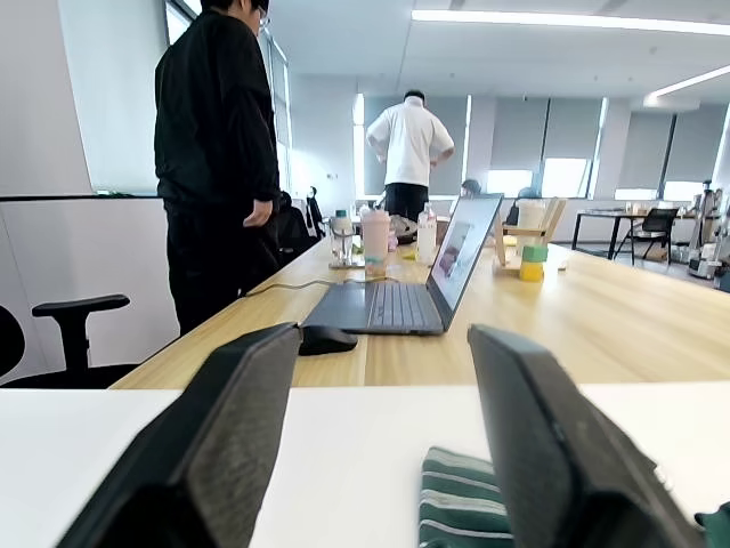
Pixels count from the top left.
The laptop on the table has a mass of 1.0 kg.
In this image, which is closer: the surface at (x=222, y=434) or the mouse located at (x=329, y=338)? The surface at (x=222, y=434).
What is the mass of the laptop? The laptop has a mass of 1.0 kg.
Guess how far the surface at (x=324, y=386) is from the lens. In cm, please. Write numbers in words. Thirty-eight centimetres.
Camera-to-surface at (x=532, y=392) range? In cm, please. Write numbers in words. Six centimetres.
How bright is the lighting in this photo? Bright, with overexposed areas
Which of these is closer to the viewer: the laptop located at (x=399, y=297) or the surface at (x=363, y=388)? The surface at (x=363, y=388).
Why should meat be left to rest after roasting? Resting helps the meat hold on to its juices when it is cut.
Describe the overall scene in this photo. This is a bright office with long wooden tables, an open laptop, and various bottles and containers. Two people are standing, one in dark clothing at the left and another in a white top farther back. Dark gripper jaws frame a white surface with striped green fabric in the foreground.
